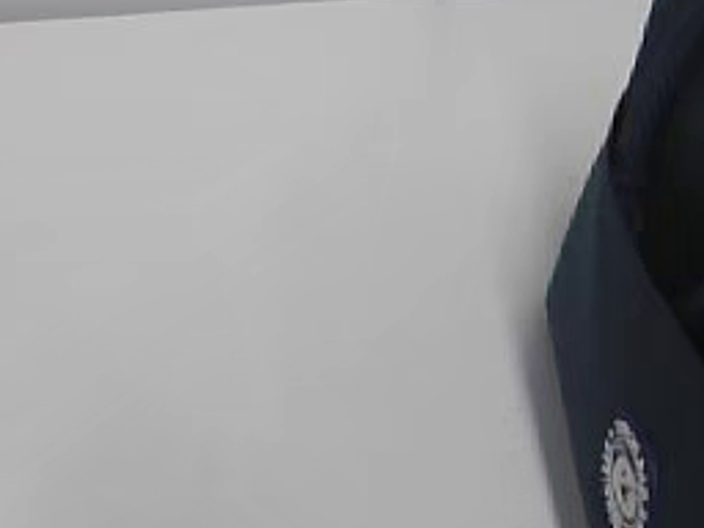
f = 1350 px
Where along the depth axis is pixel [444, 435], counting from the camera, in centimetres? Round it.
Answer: Approx. 51 centimetres
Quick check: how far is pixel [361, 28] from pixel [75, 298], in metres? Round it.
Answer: Approx. 0.26 metres
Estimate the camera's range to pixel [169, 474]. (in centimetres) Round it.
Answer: Approx. 50 centimetres
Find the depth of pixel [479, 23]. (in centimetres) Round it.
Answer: Approx. 75 centimetres
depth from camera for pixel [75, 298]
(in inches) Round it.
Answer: Approx. 23 inches
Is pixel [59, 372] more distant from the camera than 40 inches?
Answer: Nope
